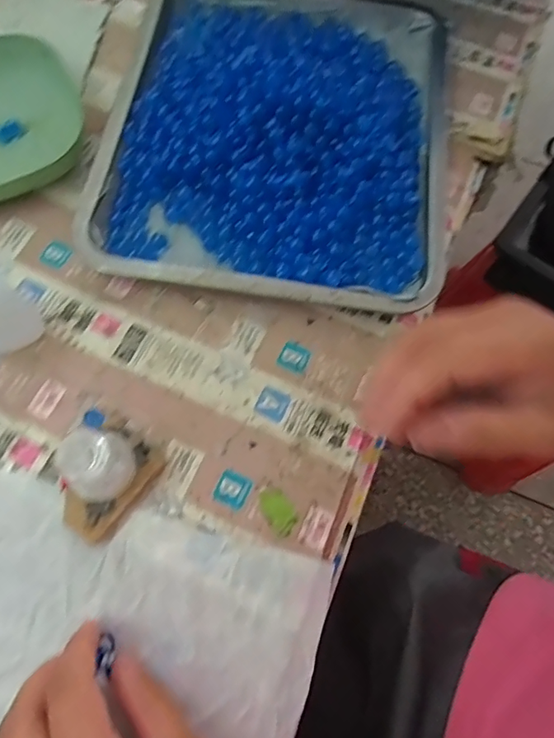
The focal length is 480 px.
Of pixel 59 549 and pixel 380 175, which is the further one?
pixel 380 175

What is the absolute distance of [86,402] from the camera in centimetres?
31.2

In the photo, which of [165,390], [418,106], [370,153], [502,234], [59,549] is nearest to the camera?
[59,549]

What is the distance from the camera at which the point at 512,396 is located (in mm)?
210

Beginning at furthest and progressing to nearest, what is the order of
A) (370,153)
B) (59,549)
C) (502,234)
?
(502,234), (370,153), (59,549)

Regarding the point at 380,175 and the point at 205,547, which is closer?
the point at 205,547

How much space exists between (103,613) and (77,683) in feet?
0.171

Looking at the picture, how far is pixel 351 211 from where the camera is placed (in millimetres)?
353

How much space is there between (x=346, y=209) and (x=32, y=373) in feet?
0.811

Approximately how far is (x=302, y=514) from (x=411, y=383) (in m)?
0.127

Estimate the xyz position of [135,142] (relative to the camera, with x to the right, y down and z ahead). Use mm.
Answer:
(-108, -172, 357)

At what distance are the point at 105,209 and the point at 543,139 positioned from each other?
142.3 cm

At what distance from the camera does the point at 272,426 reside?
31.4cm

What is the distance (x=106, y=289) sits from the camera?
340mm

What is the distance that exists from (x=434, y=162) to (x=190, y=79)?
0.201 meters

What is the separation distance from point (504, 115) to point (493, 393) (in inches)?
12.86

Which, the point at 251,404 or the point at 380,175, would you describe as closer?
the point at 251,404

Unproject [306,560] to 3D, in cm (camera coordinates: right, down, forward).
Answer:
(1.7, 11.2, 28.6)

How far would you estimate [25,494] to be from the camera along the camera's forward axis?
28.9cm

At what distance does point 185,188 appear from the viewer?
356 millimetres

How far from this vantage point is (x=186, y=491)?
0.979 feet

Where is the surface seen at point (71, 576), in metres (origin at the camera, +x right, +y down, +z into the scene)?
(-0.118, 0.119, 0.276)

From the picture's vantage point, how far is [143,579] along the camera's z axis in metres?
0.279
